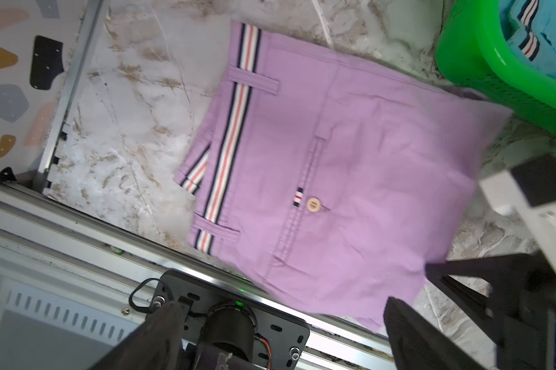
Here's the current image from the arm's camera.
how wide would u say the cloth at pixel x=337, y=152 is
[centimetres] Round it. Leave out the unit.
30
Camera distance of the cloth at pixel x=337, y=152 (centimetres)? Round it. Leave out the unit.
23
